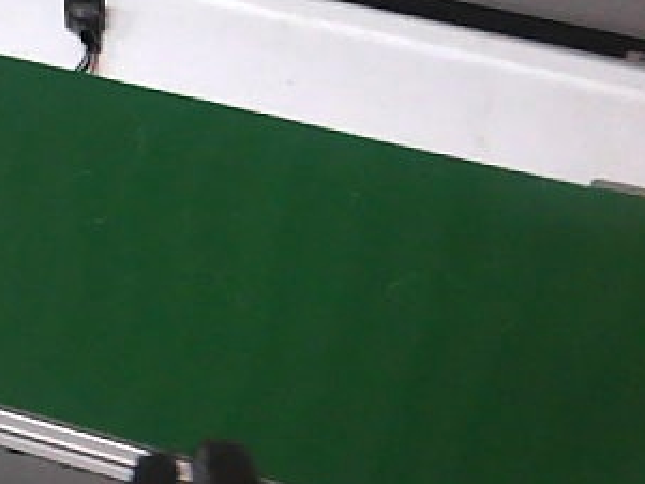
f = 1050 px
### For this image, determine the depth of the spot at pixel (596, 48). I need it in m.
0.557 metres

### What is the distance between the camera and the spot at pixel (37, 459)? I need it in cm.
31.0 centimetres

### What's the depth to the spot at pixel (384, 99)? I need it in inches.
20.2 inches

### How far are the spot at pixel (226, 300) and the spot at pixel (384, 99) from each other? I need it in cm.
20.7 centimetres

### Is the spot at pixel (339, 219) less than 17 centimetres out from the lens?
no

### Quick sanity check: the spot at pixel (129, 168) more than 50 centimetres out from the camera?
no

